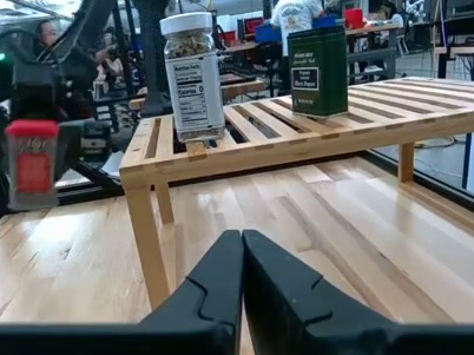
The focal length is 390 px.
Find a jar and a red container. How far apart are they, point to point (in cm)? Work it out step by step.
Jar: pixel (191, 65), depth ≈ 34.5 cm
Red container: pixel (354, 13), depth ≈ 408.2 cm
Offset in the image plane ≈ 237.8 cm
Depth offset = 408.2 − 34.5 = 373.7 cm
Distance = √(offset in the image plane² + depth offset²) = √(237.8² + 373.7²) = 442.9 cm
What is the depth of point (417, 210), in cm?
51.6
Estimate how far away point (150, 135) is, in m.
0.452
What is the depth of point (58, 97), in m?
0.481
